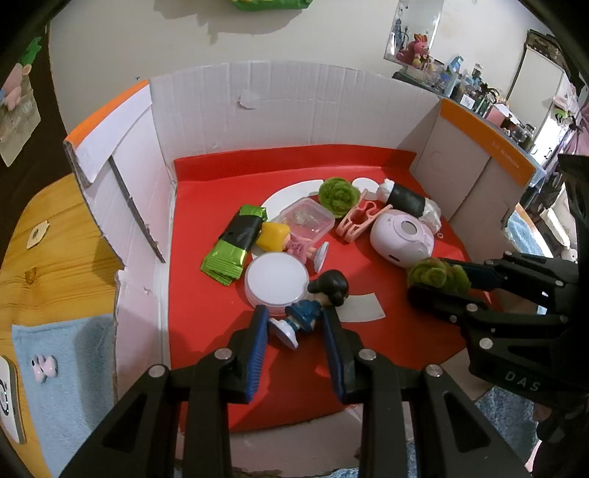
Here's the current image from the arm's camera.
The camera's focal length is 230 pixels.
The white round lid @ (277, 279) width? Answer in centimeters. 3.7 cm, roughly.
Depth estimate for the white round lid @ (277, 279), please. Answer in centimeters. Approximately 12.7 cm.
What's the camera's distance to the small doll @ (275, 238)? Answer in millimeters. It's 142 mm away.
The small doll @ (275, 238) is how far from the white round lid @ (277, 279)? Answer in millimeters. 29 mm or so.
